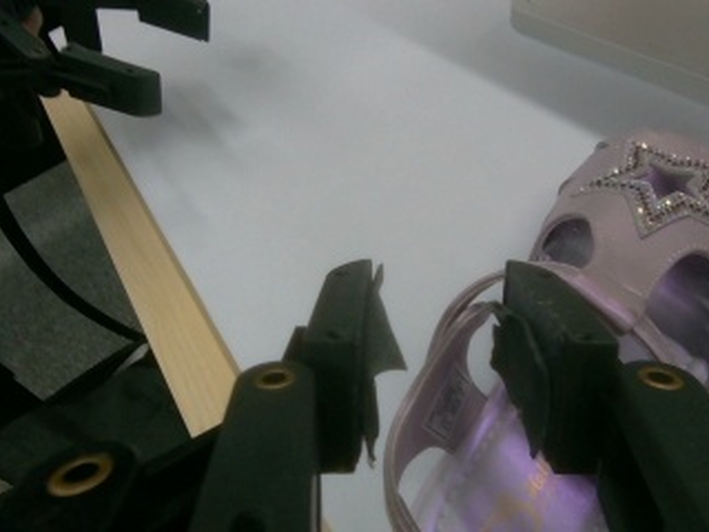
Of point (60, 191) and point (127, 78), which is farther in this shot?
point (60, 191)

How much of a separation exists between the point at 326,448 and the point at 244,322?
0.142 metres

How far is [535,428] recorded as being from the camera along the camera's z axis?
0.076 metres

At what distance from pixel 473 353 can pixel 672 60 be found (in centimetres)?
17.7

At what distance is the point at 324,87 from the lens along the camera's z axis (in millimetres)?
298

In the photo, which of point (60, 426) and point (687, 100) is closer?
point (687, 100)

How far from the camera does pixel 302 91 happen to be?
0.991 feet

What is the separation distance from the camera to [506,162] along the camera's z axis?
0.223 metres

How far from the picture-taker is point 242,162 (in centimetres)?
27.7

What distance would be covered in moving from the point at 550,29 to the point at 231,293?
8.82 inches

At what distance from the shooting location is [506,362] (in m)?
0.090

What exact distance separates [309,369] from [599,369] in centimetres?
4.3

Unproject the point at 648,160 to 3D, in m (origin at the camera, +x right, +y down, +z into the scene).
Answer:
(0.089, -0.032, 0.139)

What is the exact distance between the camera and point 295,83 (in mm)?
309

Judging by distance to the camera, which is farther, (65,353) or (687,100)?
(65,353)

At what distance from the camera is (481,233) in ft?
0.668

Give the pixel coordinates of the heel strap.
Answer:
(455,313)

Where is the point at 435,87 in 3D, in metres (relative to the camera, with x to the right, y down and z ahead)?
(0.046, -0.101, 0.270)
